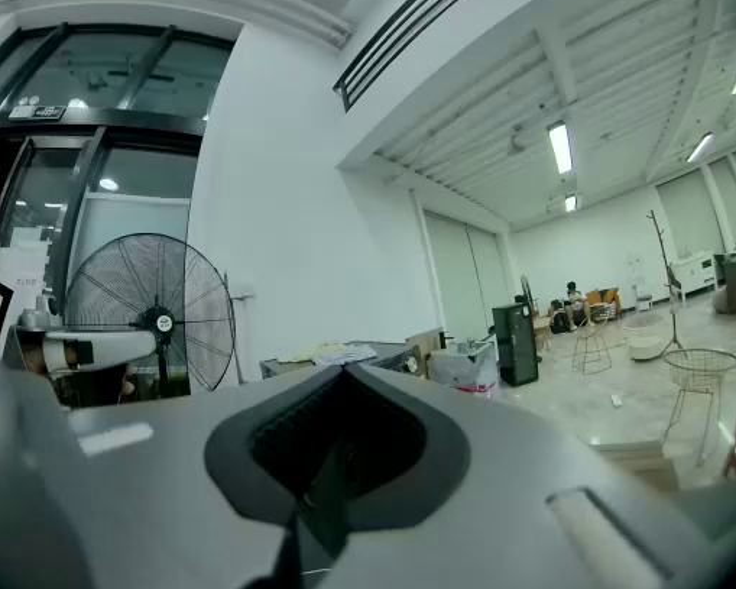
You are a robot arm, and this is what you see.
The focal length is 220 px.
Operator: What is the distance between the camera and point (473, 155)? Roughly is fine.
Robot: 2.2 m
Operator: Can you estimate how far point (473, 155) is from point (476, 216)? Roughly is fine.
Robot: 1.7 m
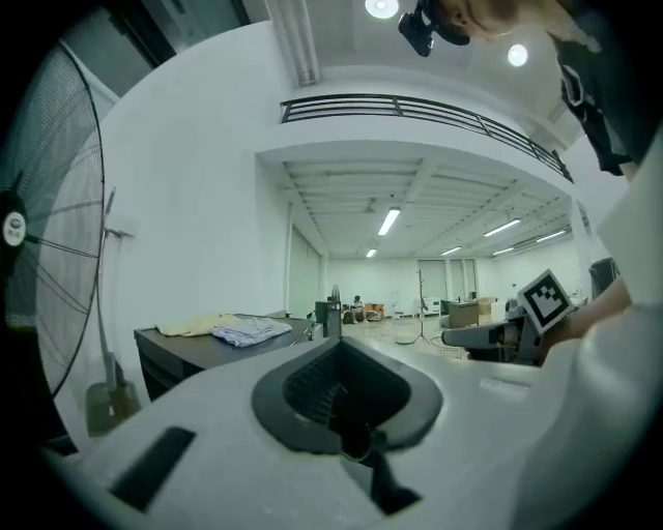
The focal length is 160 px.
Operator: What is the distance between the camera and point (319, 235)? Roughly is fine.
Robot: 4.5 m
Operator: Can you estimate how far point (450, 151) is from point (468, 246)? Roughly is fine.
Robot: 5.0 m
